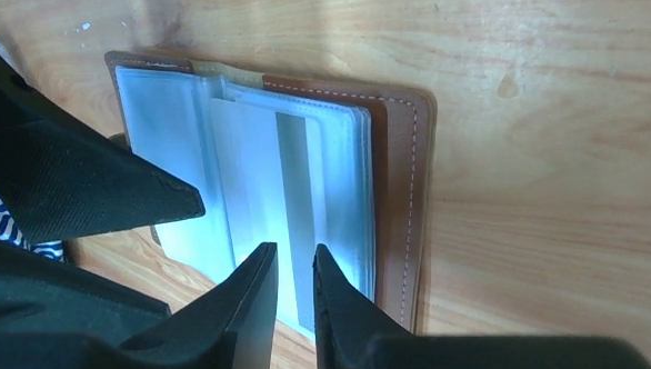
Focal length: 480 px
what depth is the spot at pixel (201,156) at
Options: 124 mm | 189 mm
189 mm
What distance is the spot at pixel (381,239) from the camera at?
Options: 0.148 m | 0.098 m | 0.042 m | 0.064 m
0.148 m
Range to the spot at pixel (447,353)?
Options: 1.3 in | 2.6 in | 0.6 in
1.3 in
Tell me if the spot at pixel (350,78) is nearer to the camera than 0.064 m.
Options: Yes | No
No
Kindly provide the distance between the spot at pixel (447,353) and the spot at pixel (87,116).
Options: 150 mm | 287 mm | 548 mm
287 mm
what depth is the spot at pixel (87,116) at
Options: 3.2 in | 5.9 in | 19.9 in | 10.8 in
10.8 in
